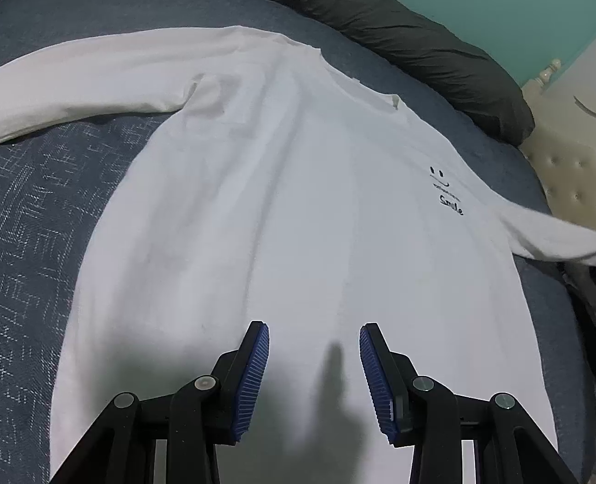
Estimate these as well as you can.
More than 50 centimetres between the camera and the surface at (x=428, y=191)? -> no
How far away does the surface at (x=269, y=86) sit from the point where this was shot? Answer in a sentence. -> That's 26.5 centimetres.
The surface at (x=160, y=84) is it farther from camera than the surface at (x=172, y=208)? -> yes
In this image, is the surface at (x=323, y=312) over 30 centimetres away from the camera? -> no
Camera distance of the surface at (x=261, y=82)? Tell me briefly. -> Roughly 26.2 centimetres.
